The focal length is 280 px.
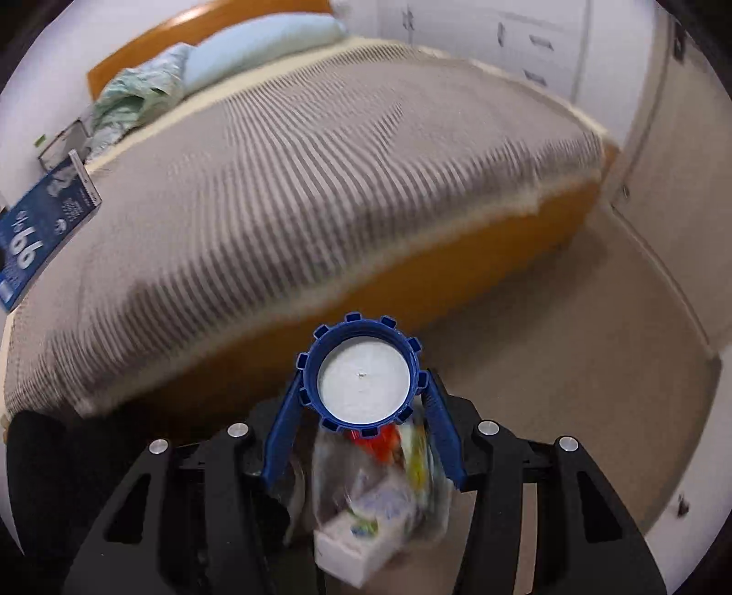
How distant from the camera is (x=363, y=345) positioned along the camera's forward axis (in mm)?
119

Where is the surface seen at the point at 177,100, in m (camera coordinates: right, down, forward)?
(-0.815, -0.890, 0.776)

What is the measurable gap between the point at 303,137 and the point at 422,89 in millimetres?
297

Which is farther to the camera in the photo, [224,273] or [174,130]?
[174,130]

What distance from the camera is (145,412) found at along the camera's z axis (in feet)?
1.159

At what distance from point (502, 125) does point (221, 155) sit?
41.9 centimetres

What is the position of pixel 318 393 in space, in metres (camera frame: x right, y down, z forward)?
(-0.018, 0.035, 0.107)

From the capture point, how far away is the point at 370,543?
247mm

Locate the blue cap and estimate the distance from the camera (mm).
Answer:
(364, 373), 112 mm

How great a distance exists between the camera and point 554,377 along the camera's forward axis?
560mm

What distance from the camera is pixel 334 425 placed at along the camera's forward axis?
4.06 inches

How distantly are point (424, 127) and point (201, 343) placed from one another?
389 mm

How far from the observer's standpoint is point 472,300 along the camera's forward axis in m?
0.695

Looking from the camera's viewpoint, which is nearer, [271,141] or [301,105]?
[271,141]

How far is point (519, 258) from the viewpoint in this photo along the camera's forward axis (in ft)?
1.897

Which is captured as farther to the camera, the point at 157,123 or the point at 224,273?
the point at 157,123

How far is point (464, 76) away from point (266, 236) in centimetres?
63.7

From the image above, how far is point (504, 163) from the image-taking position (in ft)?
0.997
